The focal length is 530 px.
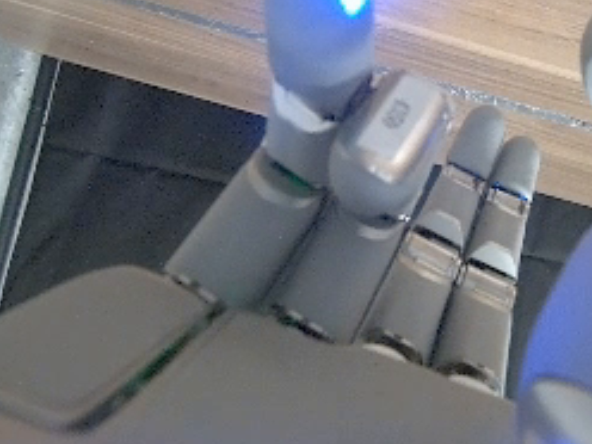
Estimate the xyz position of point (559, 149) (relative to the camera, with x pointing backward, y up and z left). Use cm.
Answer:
(-45.2, 6.3, -24.6)

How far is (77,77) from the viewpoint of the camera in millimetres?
795

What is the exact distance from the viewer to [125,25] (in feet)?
1.735

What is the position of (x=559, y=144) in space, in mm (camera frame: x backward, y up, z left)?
(-440, 66, -240)

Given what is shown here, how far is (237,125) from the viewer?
28.94 inches

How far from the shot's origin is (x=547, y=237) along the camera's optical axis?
628 millimetres

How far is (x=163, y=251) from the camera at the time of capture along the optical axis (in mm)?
753

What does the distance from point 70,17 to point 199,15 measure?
17.8 cm

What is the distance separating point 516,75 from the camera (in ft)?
1.125

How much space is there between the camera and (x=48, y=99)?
0.803 metres

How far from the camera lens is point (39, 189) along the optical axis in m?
0.800

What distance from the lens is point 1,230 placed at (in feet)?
2.642

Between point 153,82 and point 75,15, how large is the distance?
0.494ft

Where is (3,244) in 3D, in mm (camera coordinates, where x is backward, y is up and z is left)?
(-803, -27, 364)
